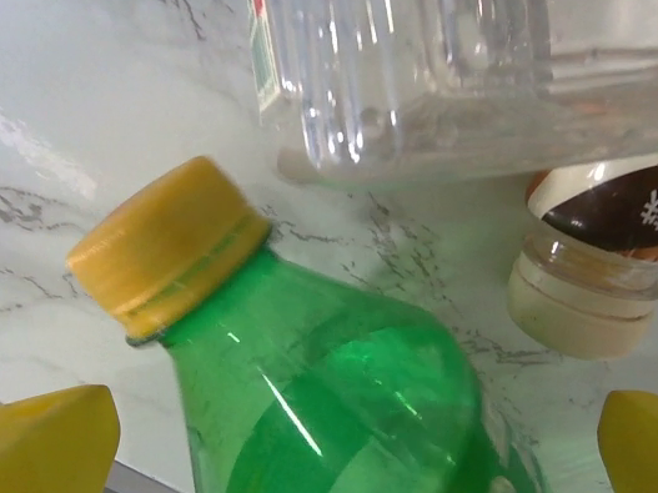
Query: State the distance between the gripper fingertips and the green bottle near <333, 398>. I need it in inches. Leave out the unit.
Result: 0.8
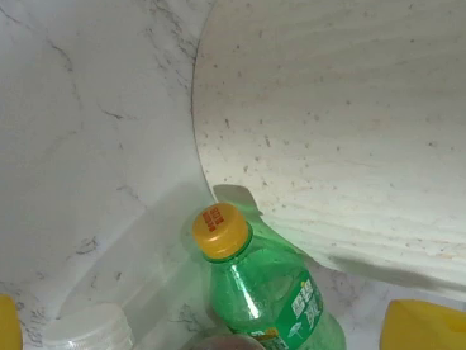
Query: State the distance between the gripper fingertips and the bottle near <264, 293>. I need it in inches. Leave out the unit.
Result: 7.9
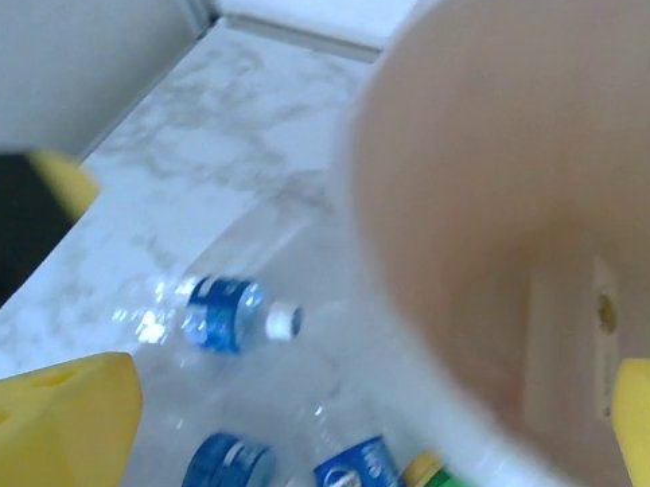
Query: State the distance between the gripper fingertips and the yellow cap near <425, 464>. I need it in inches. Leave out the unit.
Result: 12.7
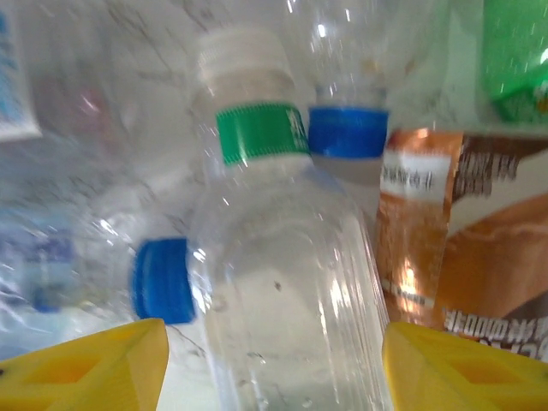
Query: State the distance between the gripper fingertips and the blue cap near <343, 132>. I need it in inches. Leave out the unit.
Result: 2.9
